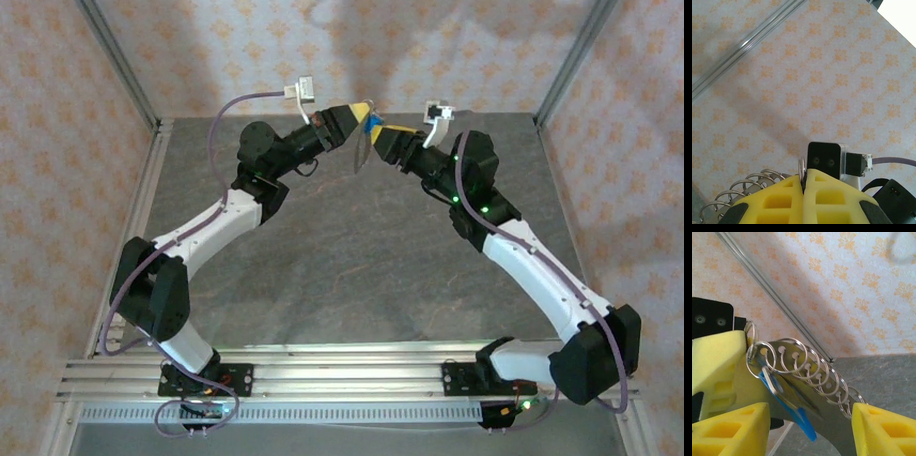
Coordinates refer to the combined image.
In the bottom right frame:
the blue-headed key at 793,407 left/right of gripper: left
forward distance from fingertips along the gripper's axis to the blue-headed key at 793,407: 9 mm
